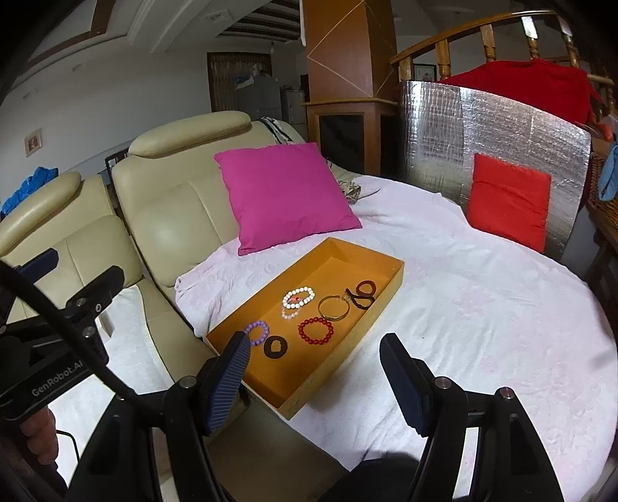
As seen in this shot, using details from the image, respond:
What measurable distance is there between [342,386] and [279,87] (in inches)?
195.00

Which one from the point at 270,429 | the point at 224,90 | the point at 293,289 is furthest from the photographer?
the point at 224,90

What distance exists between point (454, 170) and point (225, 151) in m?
1.036

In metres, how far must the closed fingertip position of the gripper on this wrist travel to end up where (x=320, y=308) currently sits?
0.335

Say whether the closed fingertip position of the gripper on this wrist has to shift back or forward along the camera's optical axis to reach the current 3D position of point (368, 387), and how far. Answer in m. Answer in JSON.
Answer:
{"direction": "forward", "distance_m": 0.201}

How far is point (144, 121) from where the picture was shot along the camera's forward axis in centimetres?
255.2

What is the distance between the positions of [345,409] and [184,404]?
314 mm

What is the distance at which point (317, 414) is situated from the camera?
323 mm

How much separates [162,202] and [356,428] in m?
0.768

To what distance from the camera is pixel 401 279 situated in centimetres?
46.8

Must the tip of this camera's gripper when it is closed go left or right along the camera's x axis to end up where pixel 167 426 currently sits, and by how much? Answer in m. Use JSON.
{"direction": "left", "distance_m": 0.048}

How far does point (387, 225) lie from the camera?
0.769 m

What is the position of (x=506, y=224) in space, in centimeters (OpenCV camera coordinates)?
(77.9, -19.2, 70.6)

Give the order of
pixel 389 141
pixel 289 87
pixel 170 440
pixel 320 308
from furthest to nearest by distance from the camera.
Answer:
pixel 289 87 → pixel 389 141 → pixel 320 308 → pixel 170 440

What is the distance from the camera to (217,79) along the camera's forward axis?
310.8 centimetres

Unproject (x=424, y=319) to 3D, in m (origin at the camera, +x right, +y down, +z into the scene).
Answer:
(0.216, 0.091, 0.416)

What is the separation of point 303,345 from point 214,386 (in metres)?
0.334

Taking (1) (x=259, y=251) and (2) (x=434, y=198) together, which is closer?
(1) (x=259, y=251)

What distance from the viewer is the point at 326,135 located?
3.603ft

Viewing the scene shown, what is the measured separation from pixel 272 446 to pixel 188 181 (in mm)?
871

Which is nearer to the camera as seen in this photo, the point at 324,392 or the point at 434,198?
the point at 324,392

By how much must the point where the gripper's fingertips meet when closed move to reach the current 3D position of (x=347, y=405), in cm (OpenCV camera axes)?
(5.2, 16.8, 19.0)

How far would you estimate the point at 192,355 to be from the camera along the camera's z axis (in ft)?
1.400

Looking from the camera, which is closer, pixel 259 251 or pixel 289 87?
pixel 259 251

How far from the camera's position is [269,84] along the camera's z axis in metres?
3.405

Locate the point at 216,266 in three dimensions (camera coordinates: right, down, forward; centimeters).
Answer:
(-27.2, -1.6, 63.6)

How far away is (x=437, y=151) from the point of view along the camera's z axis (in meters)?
0.953
